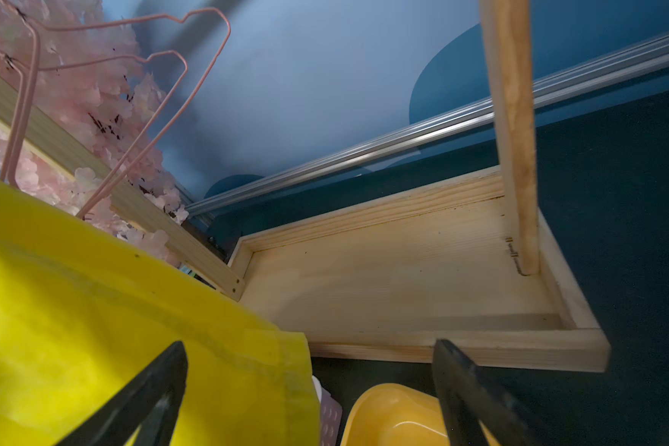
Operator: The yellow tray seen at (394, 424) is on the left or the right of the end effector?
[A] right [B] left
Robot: A
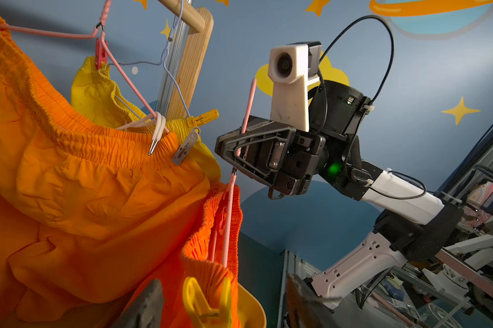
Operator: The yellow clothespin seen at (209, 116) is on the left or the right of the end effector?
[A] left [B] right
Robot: A
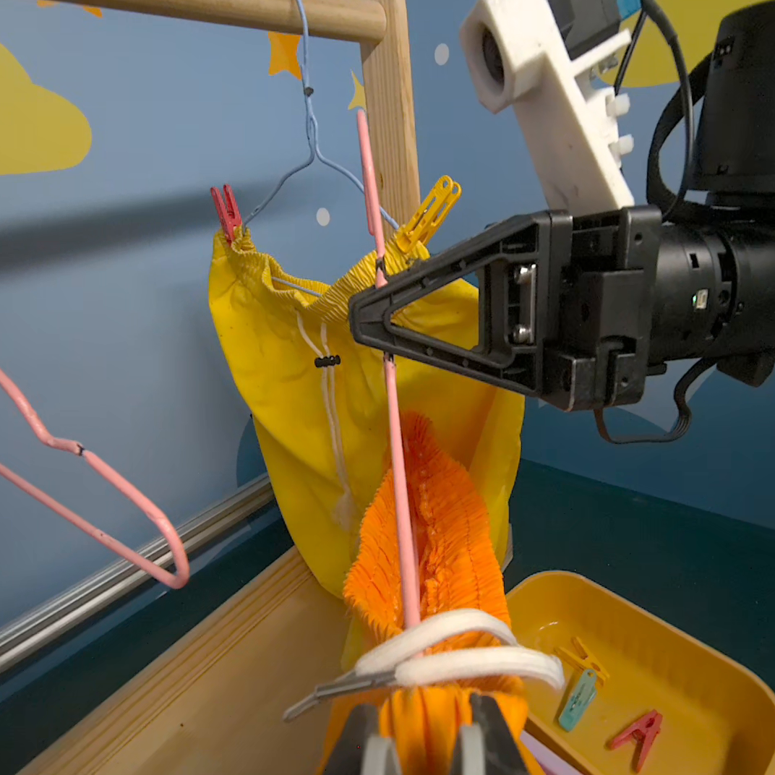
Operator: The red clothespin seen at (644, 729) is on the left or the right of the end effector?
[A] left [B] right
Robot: B
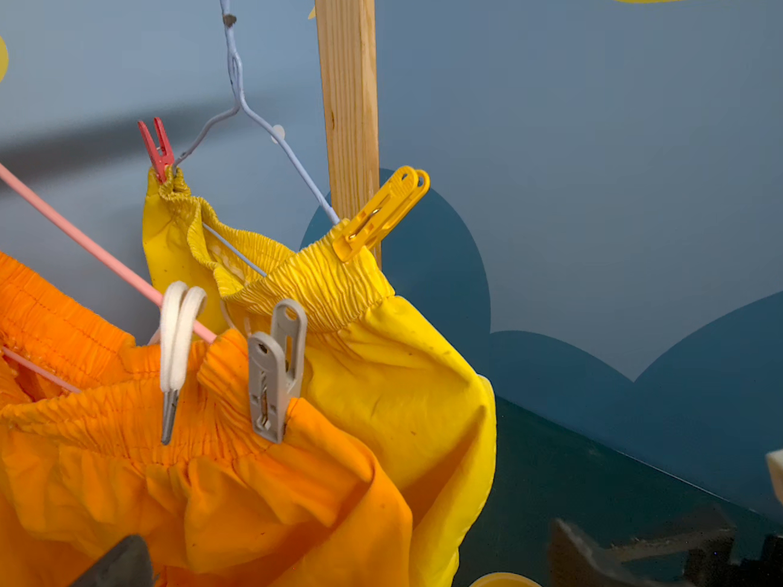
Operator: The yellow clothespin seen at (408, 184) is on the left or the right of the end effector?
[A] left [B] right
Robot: B
